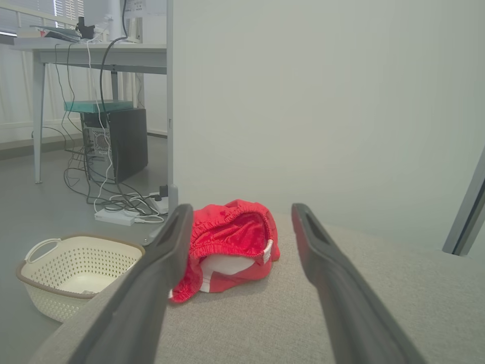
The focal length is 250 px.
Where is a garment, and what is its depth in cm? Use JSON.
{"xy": [231, 237], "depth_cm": 30.2}
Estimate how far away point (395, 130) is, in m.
0.667
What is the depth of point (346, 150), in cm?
72.8
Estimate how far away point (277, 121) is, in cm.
77.9
